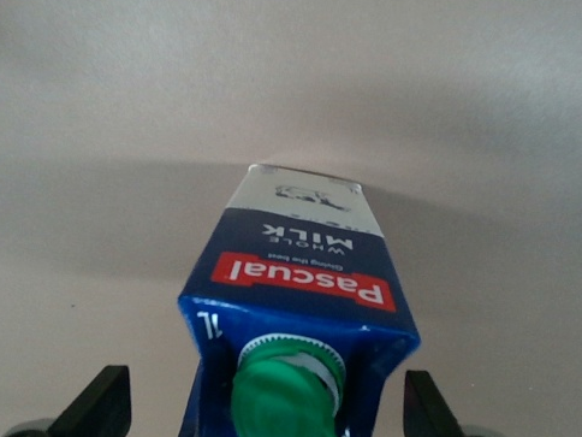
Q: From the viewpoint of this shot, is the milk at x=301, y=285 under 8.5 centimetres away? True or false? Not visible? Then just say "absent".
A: false
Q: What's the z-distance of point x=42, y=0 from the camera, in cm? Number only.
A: 27.6
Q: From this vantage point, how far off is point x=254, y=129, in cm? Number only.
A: 29.8
